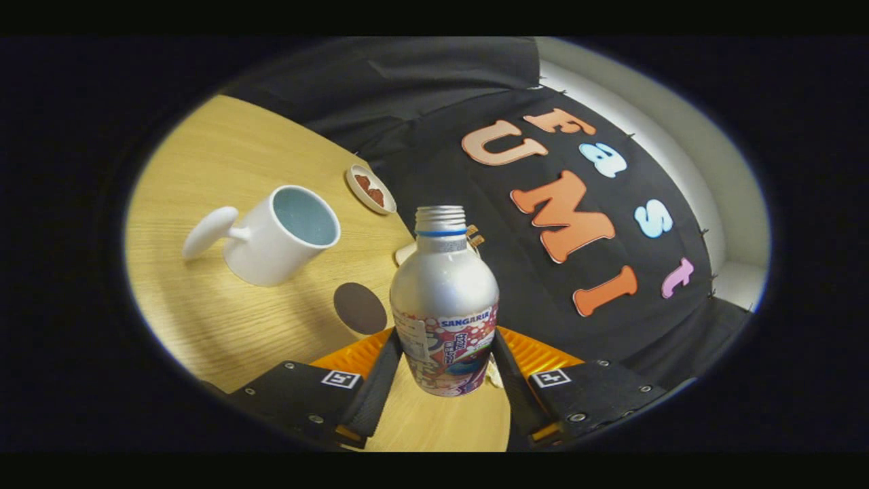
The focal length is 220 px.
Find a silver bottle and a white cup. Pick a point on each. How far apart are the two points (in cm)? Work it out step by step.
Silver bottle: pixel (442, 292), depth ≈ 10.3 cm
White cup: pixel (278, 238), depth ≈ 11.8 cm
Difference across the image ≈ 11.3 cm
Depth difference = 11.8 - 10.3 = 1.5 cm
Total distance = √(difference across the image² + depth difference²) = √(11.3² + 1.5²) = 11.4 cm
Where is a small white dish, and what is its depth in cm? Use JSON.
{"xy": [371, 189], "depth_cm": 53.9}
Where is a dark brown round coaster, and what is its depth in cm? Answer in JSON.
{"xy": [360, 308], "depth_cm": 28.2}
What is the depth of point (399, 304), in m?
0.111
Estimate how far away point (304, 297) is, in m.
0.200
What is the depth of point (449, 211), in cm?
10.9
